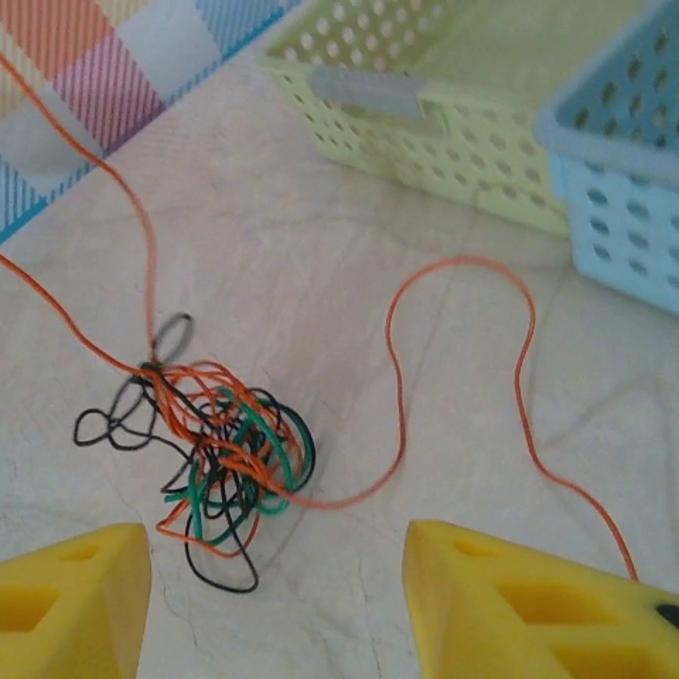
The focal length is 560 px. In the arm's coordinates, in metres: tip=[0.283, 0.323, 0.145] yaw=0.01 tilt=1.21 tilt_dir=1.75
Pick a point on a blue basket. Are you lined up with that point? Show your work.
Blue basket: pixel (620, 184)
Where the gripper would land if it went straight down: below the image
Error right in the image ≈ 0.100 m
Error up in the image ≈ 0.123 m
Image right, in the arm's axes = (cos(yaw), sin(yaw)) = (cos(0.01), sin(0.01)) = (1.000, 0.010)
Image up, in the arm's axes = (-sin(yaw), cos(yaw)) = (-0.010, 1.000)
Move = error right × image right + error up × image up = 0.100 × (1.000, 0.010) + 0.123 × (-0.010, 1.000) = (0.099, 0.124) m
Goal = tip + move = (0.283, 0.323) + (0.099, 0.124) = (0.382, 0.447) m
Distance to move = √(0.099² + 0.124²) = 0.159 m
Lined up (within 0.02 m)? 0.159 ≥ 0.02, so no
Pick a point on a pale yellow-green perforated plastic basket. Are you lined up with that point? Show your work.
Pale yellow-green perforated plastic basket: pixel (419, 92)
Where the gripper would land if it went straight down: below the image
Error right in the image ≈ 0.052 m
Error up in the image ≈ 0.201 m
Image right, in the arm's axes = (cos(yaw), sin(yaw)) = (cos(0.01), sin(0.01)) = (1.000, 0.010)
Image up, in the arm's axes = (-sin(yaw), cos(yaw)) = (-0.010, 1.000)
Move = error right × image right + error up × image up = 0.052 × (1.000, 0.010) + 0.201 × (-0.010, 1.000) = (0.050, 0.202) m
Goal = tip + move = (0.283, 0.323) + (0.050, 0.202) = (0.333, 0.525) m
Distance to move = √(0.050² + 0.202²) = 0.208 m
Lined up (within 0.02 m)? 0.208 ≥ 0.02, so no
